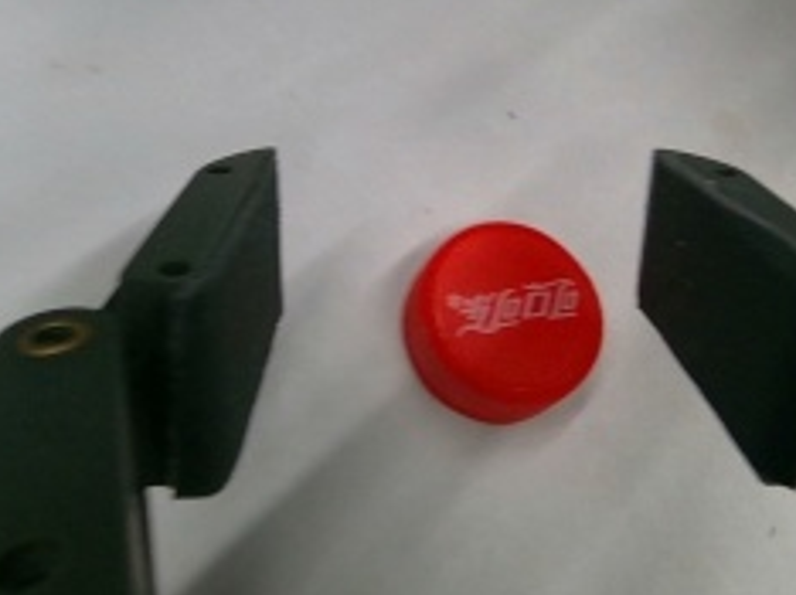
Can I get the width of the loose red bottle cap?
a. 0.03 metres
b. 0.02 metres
a. 0.03 metres
